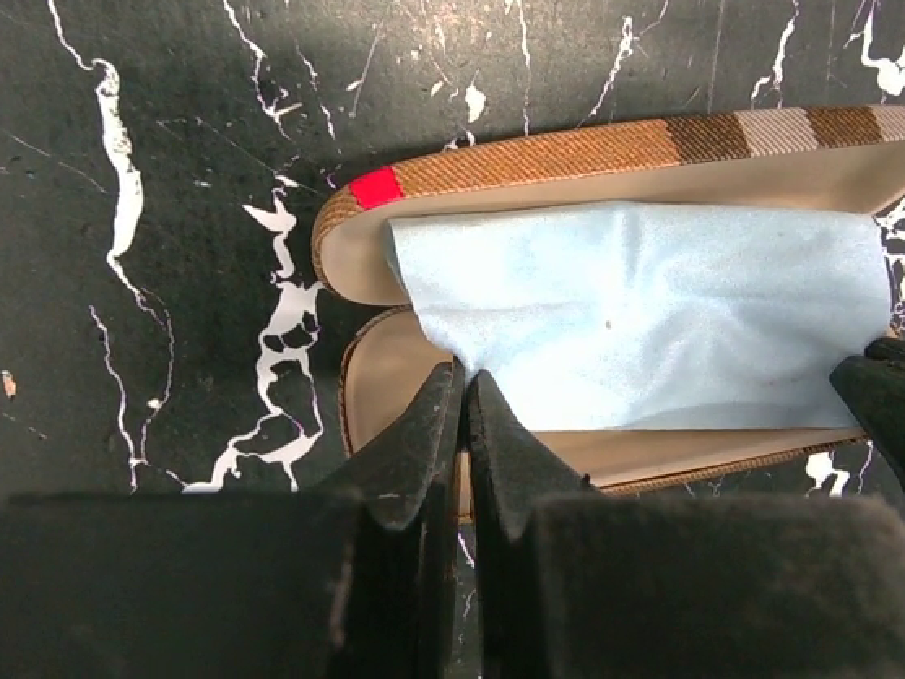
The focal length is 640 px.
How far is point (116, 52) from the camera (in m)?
0.152
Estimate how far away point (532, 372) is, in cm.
15.7
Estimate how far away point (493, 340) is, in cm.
15.0
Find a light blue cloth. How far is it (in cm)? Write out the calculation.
Location: (611, 314)
Opposite edges: (639, 203), (641, 427)
Apparent size = √((641 - 639)² + (427 - 203)²) = 224 px
Real size ≈ 5.8 cm
Distance from the camera = focal length × real size / apparent size = 640 × 5.8 / 224 = 16.6 cm
